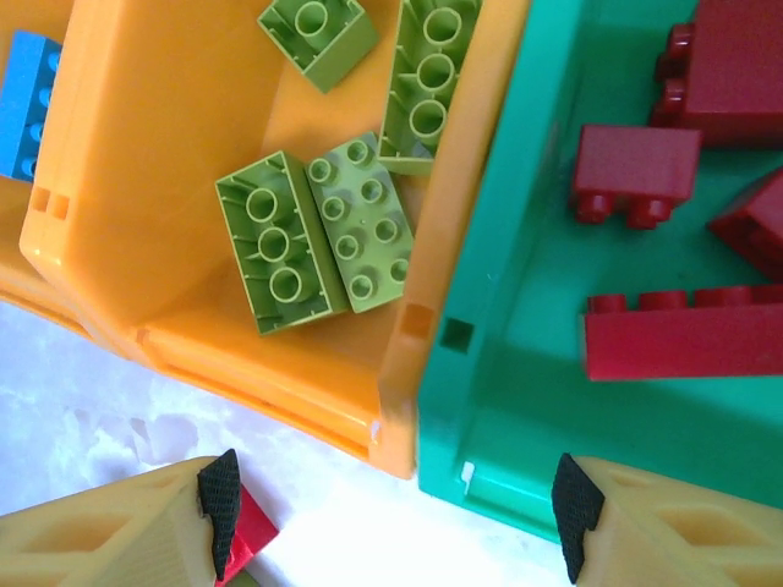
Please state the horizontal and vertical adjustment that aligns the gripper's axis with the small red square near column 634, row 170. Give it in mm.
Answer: 68 millimeters right / 46 millimeters up
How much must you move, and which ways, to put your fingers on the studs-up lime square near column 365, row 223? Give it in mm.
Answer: 10 millimeters left / 19 millimeters up / 107 millimeters forward
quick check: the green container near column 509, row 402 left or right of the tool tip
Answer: right
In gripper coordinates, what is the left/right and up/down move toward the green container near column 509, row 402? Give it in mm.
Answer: 42 millimeters right / 36 millimeters down
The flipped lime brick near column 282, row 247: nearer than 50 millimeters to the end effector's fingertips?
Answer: no
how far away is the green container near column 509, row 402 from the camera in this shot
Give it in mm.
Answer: approximately 172 millimeters
